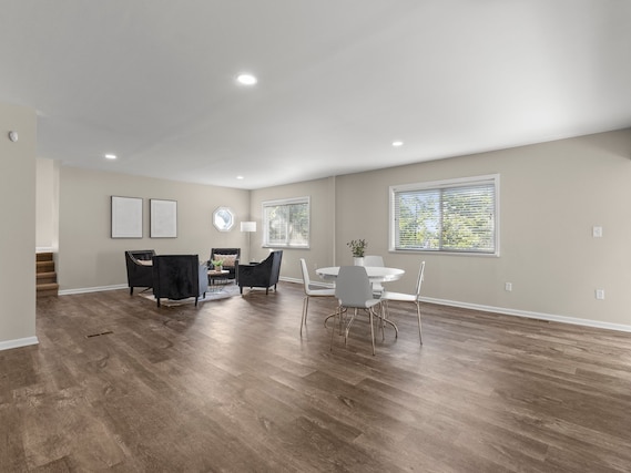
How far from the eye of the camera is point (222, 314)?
473 cm

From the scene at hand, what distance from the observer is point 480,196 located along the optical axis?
4919mm

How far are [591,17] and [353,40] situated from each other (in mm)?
1440

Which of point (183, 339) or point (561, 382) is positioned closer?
point (561, 382)

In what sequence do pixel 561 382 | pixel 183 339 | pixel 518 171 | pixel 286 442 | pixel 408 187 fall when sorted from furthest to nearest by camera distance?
pixel 408 187
pixel 518 171
pixel 183 339
pixel 561 382
pixel 286 442

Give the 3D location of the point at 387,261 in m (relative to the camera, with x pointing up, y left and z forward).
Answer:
(-0.49, -1.38, 6.00)

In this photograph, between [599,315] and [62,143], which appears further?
[62,143]

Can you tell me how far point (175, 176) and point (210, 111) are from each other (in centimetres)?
433

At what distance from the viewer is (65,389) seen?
8.08 feet

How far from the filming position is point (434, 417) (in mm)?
2005

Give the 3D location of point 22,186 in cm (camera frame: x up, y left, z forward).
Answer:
(52, 305, 346)

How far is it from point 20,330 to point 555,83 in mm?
5699

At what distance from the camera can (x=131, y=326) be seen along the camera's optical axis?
4.13 meters

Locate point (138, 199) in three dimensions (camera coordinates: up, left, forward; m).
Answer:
(0.81, 3.92, 7.24)

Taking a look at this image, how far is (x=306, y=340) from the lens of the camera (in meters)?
3.49

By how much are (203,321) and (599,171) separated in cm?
544

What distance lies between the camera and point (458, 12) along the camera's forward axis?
72.9 inches

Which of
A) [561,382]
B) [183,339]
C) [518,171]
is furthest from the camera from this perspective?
[518,171]

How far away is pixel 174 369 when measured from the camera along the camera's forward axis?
278cm

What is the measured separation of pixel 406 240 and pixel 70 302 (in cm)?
592

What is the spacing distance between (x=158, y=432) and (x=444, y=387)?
1.97m

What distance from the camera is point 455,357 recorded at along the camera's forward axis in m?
2.98

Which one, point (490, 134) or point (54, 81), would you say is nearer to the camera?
point (54, 81)
